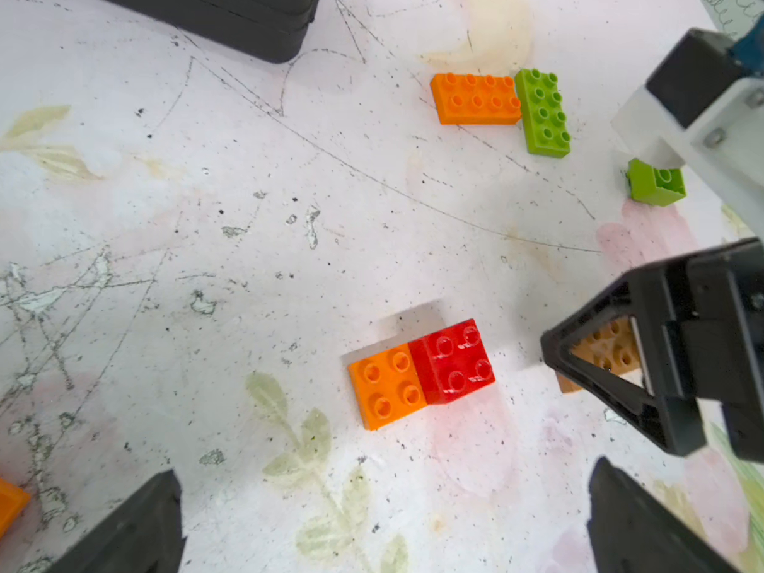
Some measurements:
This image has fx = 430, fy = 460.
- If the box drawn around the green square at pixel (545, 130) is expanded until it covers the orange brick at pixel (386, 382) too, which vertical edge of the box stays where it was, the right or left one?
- right
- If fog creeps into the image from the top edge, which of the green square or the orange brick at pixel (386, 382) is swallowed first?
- the green square
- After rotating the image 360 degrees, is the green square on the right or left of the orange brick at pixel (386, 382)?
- right
